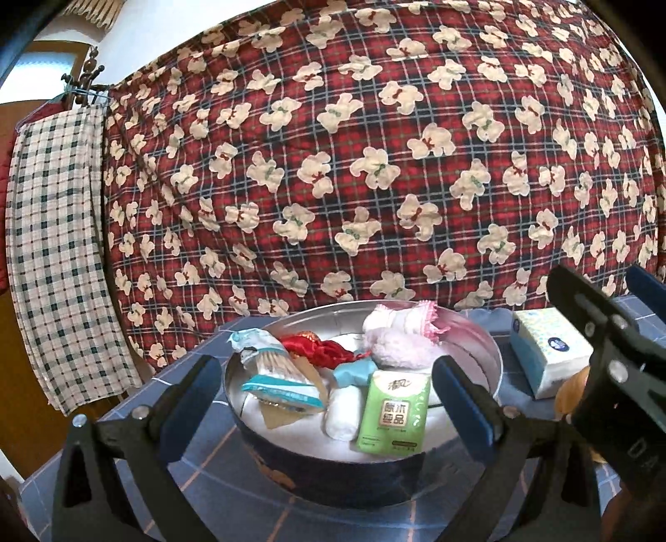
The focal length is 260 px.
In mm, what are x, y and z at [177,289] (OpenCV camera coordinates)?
(-385, 12, 581)

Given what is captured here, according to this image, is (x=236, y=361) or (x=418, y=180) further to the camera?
(x=418, y=180)

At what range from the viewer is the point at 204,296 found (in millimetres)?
580

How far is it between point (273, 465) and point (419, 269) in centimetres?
35.8

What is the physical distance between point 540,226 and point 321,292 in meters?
0.431

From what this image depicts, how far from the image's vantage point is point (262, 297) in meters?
0.530

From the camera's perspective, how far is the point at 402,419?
0.165 meters

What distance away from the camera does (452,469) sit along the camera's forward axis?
0.125m

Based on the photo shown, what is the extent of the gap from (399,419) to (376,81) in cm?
47.4

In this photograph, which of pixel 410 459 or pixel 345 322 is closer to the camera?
pixel 410 459

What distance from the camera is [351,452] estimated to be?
176 millimetres

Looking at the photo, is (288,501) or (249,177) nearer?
(288,501)

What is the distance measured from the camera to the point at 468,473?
13.4 cm

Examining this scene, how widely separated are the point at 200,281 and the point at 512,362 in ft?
2.103

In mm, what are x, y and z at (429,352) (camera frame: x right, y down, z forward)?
(102, 66, 229)

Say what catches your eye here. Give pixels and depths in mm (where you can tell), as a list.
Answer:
- pink fluffy cloth (400, 348): 229 mm
- round cookie tin (493, 359): 191 mm
- checked cloth (54, 250)
- white roll (344, 413): 194 mm
- white tissue pack (550, 359)
- green tissue pack (393, 413): 170 mm

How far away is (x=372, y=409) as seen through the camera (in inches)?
6.95

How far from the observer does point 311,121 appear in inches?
14.05
